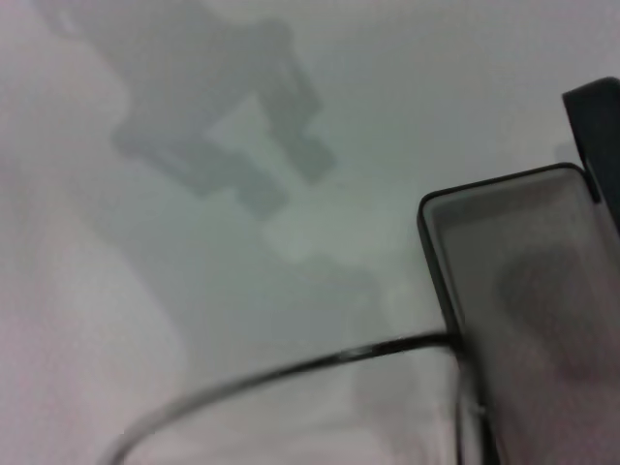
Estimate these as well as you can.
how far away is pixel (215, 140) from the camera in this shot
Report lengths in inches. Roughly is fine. approximately 10in
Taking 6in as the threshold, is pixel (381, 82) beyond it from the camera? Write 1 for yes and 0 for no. 1
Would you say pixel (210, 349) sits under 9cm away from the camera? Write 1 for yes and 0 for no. 0
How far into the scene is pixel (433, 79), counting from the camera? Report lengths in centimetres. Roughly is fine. approximately 25cm
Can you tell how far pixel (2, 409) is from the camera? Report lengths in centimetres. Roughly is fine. approximately 22cm
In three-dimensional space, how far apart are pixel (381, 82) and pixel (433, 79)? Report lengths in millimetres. approximately 23mm
